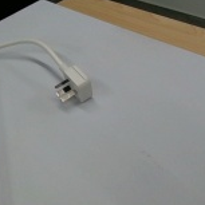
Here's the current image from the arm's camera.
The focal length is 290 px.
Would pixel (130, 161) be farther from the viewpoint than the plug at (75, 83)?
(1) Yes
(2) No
(2)
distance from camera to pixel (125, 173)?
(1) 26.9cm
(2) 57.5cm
(1)
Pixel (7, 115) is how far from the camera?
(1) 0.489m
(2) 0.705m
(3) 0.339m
(3)
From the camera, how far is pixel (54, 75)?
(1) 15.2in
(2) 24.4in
(1)
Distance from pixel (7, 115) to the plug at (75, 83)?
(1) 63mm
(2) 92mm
(2)
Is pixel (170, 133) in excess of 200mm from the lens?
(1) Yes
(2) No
(1)
